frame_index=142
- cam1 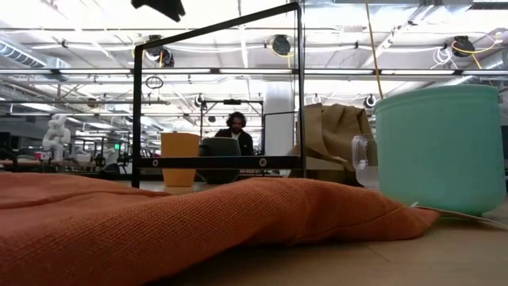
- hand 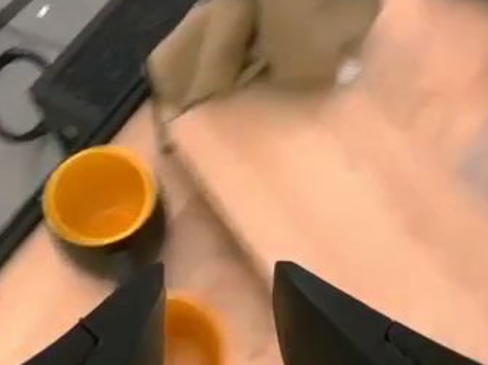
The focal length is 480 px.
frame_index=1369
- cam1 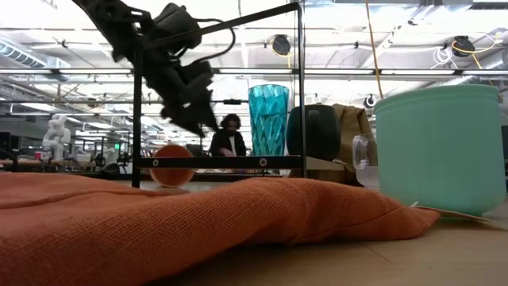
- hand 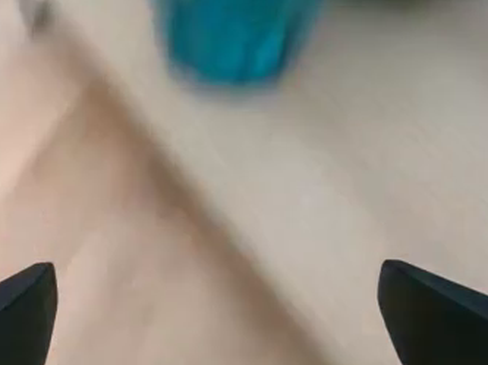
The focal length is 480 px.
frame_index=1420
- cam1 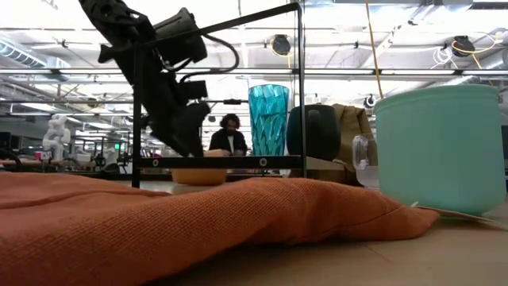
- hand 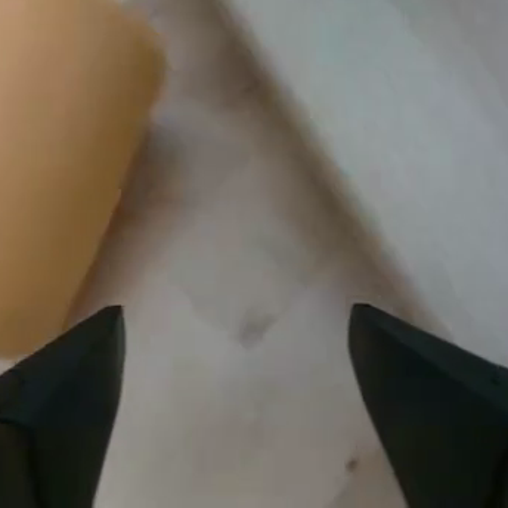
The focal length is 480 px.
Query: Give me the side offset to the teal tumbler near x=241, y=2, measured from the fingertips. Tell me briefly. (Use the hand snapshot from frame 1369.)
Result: Roughly 1.1 cm to the right for the teal tumbler near x=241, y=2.
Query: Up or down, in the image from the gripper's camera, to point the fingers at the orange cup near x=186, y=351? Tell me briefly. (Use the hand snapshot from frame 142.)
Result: Down, as the camera sees it.
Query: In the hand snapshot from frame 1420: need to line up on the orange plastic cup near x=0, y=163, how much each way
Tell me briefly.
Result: Move 6.0 cm to the left and 3.4 cm up.
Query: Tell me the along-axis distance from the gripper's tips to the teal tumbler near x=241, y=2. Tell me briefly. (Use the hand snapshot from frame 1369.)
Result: Roughly 7.5 cm ahead of the tips.
